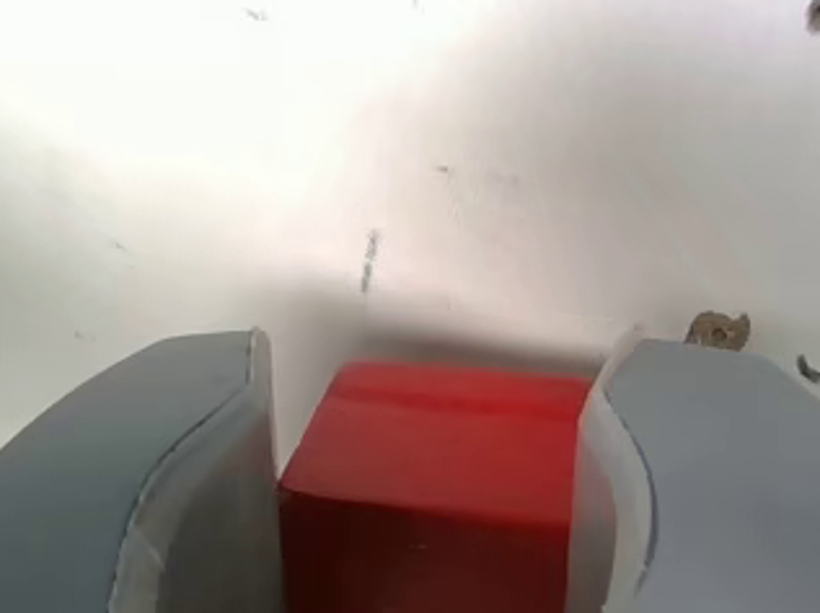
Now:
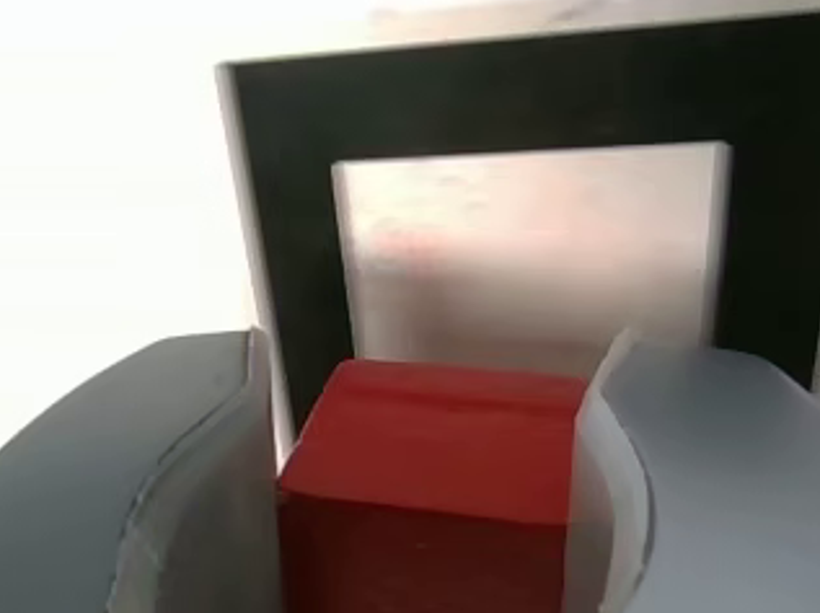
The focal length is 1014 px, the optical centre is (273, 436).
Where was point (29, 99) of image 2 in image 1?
out of view
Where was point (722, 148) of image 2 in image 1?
out of view
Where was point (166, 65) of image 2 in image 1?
out of view
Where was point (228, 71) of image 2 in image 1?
out of view
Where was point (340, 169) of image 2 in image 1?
out of view
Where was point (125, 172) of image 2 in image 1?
out of view
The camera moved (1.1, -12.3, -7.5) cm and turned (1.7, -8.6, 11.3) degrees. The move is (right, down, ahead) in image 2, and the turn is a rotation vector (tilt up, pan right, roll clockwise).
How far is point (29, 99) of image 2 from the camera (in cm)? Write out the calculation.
Same point in image 1: out of view, so can't triangulate
Depth ≈ 18.4 cm
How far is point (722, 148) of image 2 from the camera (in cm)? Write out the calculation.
Same point in image 1: out of view, so can't triangulate
Depth ≈ 15.4 cm
